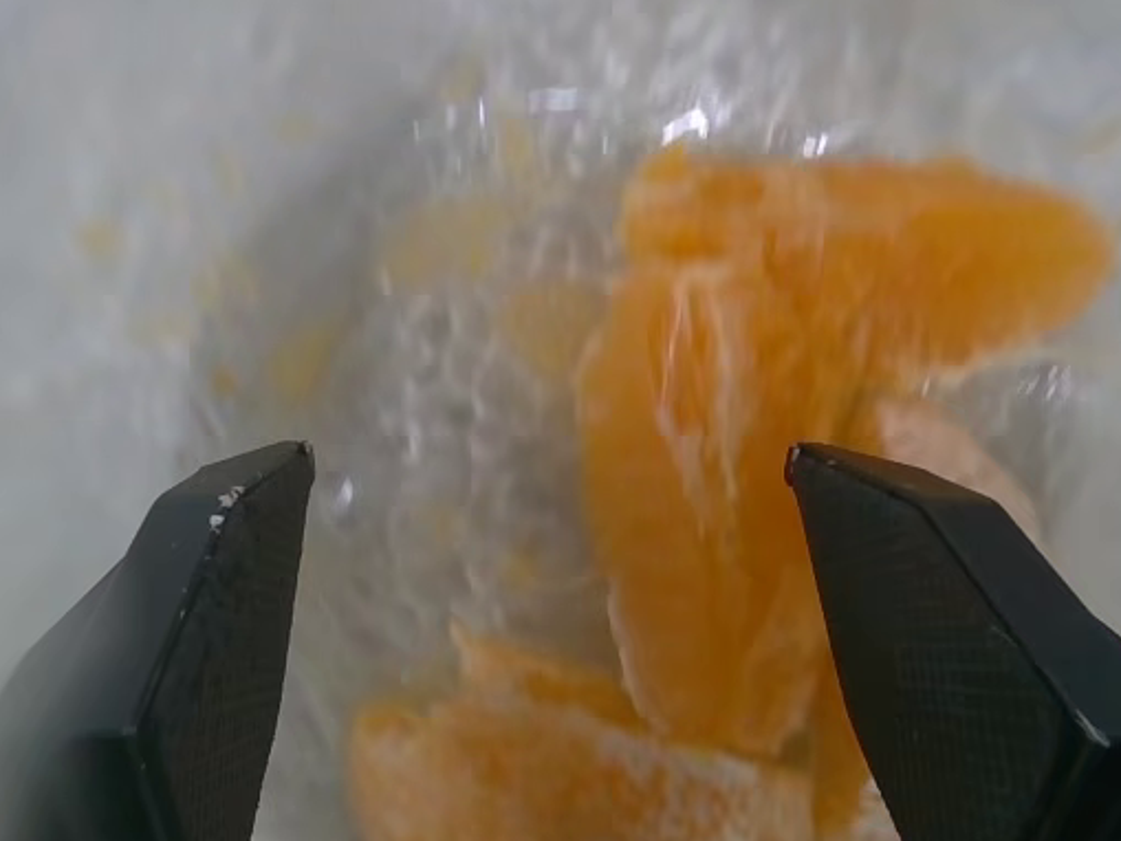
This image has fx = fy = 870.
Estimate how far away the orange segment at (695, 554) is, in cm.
10.8
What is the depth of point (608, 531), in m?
0.112
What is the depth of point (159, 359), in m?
0.130
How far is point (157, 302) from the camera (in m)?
0.130
